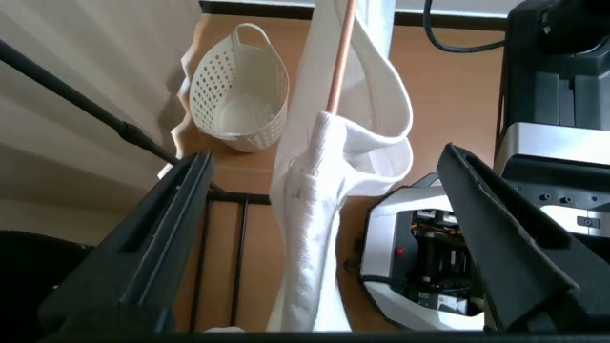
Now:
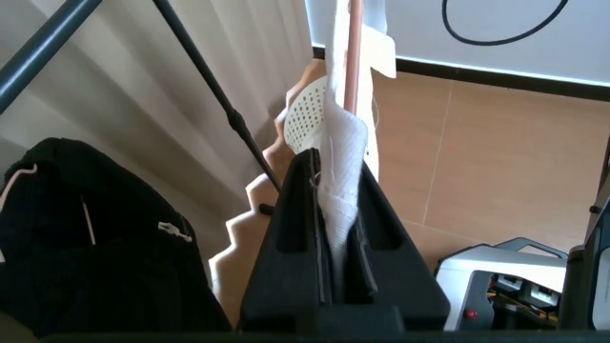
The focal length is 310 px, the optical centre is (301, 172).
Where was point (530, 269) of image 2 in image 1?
[441, 199]
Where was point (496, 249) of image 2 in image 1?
[412, 188]
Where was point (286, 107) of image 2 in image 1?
[186, 77]
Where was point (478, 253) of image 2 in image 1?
[400, 196]
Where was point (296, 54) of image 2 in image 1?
[183, 18]
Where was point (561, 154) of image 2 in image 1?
[453, 86]
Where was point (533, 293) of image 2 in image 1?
[444, 218]
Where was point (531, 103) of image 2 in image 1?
[424, 39]
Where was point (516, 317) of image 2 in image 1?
[434, 243]
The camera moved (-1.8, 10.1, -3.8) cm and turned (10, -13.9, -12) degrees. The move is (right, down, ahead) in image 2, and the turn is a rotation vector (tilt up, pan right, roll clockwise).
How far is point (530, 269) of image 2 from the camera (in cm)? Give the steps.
Same point in image 1: (441, 199)
Lens distortion: small
With the camera's turn undone = (441, 199) rotated by (-10, 13.9, 12) degrees = (536, 308)
Parallax in y = 308 − 269 = 39 px
Pixels from centre = 308 − 172 = 136 px
Depth = (focal length × move down − pixels from centre × move ahead) / parallax = (310 × 10.1 − 136 × (-3.8)) / 39 = (3131 − (-516.8)) / 39 = 3647.8 / 39 = 93.5 cm
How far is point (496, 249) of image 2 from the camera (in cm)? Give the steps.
Same point in image 1: (412, 188)
Lens distortion: small
With the camera's turn undone = (412, 188) rotated by (-10, 13.9, 12) degrees = (499, 285)
Parallax in y = 285 − 249 = 36 px
Pixels from centre = 285 − 172 = 113 px
Depth = (focal length × move down − pixels from centre × move ahead) / parallax = (310 × 10.1 − 113 × (-3.8)) / 36 = (3131 − (-429.4)) / 36 = 3560.4 / 36 = 98.9 cm
